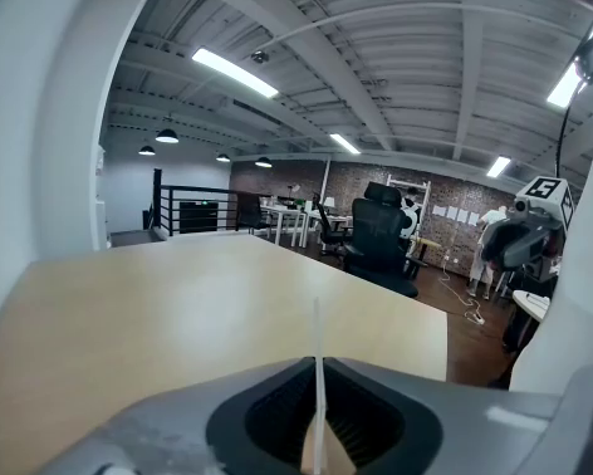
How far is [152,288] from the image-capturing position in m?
0.370

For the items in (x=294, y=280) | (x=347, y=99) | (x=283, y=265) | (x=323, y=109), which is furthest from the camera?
(x=323, y=109)

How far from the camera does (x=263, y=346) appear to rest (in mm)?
273

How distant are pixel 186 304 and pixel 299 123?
425.4 cm

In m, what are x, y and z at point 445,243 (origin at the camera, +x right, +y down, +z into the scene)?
(3.326, 0.050, 3.570)

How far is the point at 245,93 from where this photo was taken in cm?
275.8

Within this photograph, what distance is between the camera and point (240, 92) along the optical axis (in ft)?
8.831

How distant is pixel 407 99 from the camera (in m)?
2.313

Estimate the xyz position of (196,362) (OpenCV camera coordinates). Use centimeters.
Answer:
(-14.2, 16.8, 21.5)

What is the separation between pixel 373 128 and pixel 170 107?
3835 mm

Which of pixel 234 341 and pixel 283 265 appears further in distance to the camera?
pixel 283 265

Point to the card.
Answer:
[315,356]

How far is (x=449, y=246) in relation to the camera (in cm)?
352.5

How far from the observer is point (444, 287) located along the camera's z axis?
2795mm

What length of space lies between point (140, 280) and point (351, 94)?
117.57 inches

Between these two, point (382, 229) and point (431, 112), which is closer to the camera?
point (382, 229)

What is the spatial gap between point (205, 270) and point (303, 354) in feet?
1.254

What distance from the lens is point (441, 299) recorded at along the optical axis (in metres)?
2.306
